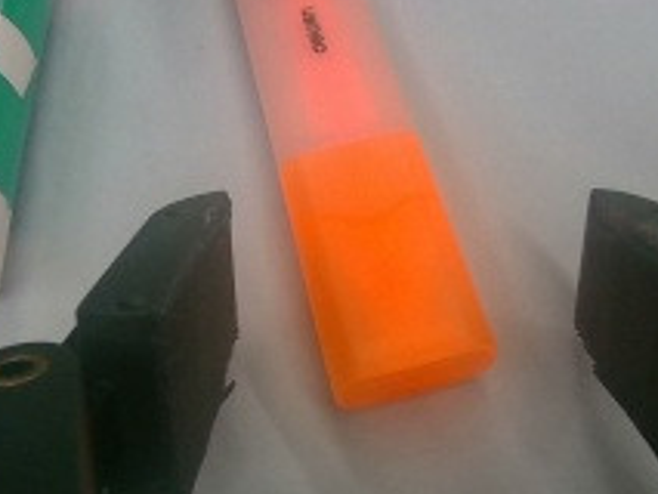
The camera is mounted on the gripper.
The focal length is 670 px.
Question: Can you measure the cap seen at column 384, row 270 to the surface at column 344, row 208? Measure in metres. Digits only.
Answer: 0.012

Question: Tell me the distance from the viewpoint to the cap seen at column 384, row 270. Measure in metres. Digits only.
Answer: 0.098

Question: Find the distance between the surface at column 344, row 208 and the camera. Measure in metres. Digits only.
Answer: 0.104

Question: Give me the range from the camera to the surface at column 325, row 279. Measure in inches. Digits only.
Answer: 3.9

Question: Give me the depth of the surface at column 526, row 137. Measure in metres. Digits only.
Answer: 0.125

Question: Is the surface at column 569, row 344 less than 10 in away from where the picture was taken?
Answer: Yes.

